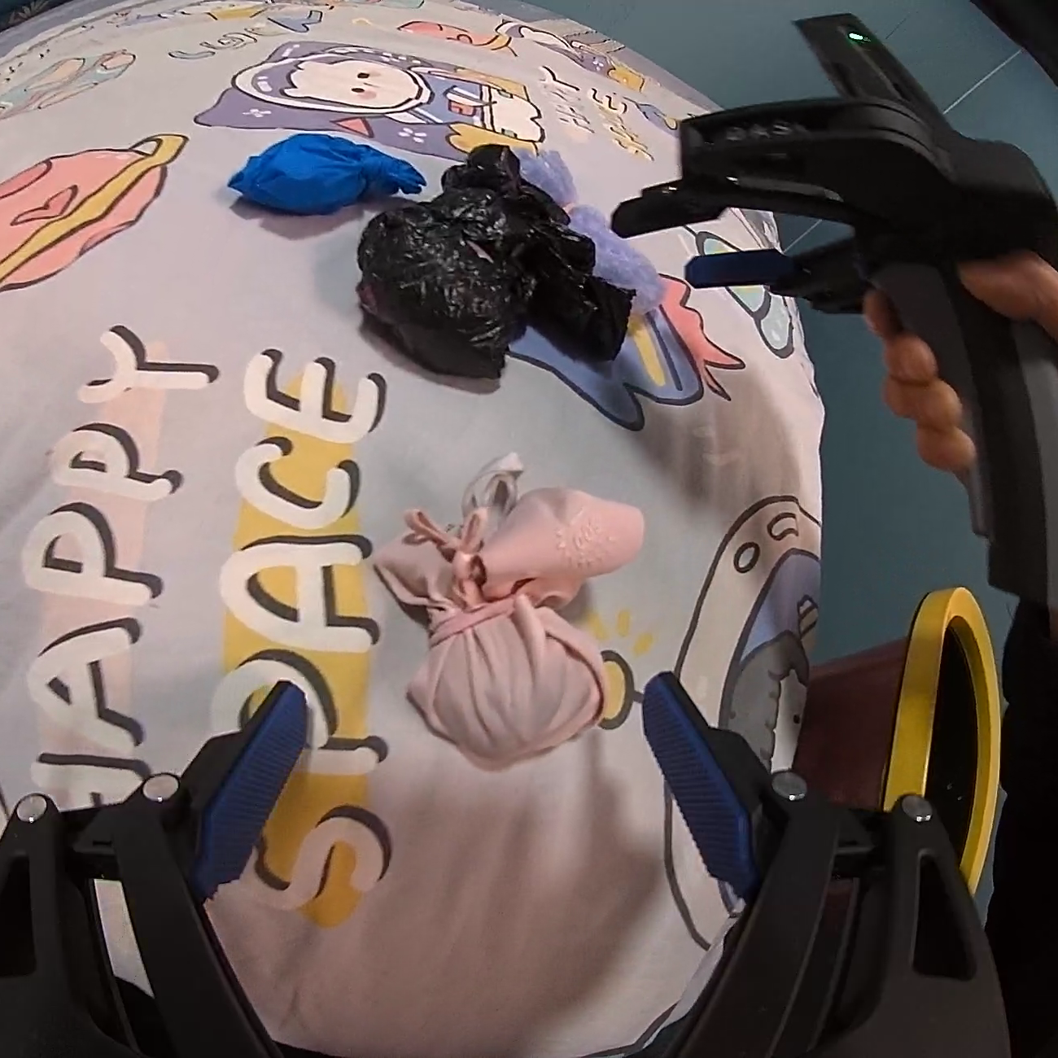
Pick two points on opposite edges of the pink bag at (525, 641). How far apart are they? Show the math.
True span ≈ 6.5 cm
Edges: (504, 515), (544, 751)
Span in pixels = sqrt((544 - 504)^2 + (751 - 515)^2) = 239 px
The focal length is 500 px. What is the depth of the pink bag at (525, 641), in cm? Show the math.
Distance from the camera = focal length * true span / span in pixels = 500 * 6.5 / 239 = 13.6 cm
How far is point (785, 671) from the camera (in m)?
0.20
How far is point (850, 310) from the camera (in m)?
0.17
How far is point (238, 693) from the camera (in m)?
0.12
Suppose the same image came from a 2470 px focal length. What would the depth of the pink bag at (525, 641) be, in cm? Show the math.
Distance from the camera = focal length * true span / span in pixels = 2470 * 6.5 / 239 = 67.2 cm
